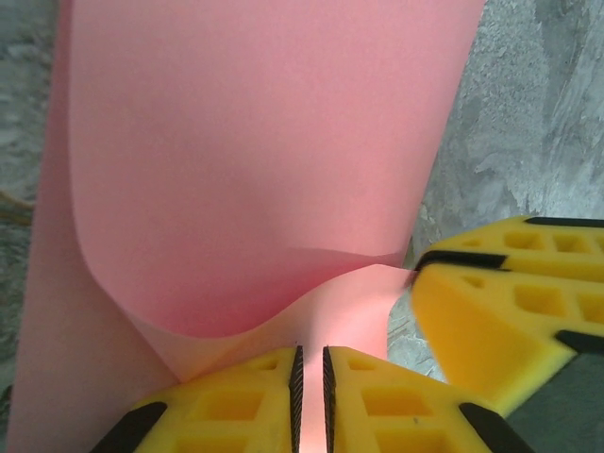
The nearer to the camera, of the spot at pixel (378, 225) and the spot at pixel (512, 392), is the spot at pixel (512, 392).
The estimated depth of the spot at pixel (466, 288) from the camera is 91 mm.
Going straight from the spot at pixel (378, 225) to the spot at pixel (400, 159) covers 18 mm.
